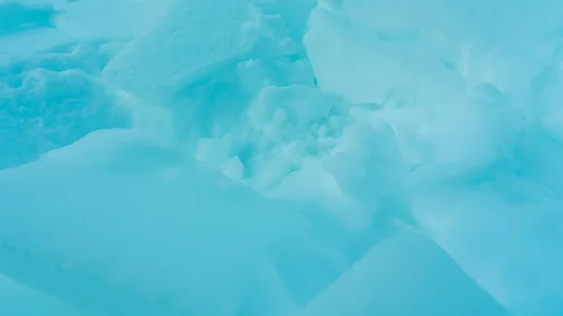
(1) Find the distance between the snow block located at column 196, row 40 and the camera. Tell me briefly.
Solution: Maybe 1.96 meters.
